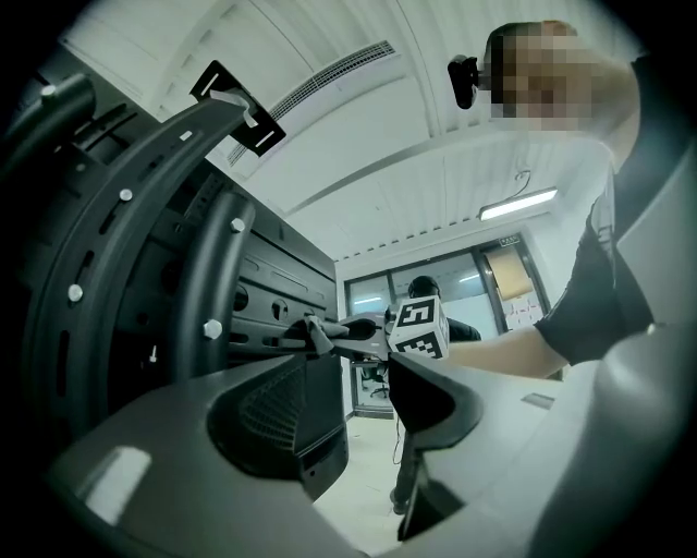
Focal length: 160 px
the cloth at (315, 332) depth estimate (m): 0.26
point (380, 125) depth estimate (m): 0.88
point (217, 267) z-depth (m): 0.11
camera depth of point (321, 238) (m): 2.58
camera range to point (429, 372) (m): 0.06
sensor-to-point (392, 192) distance (m): 1.80
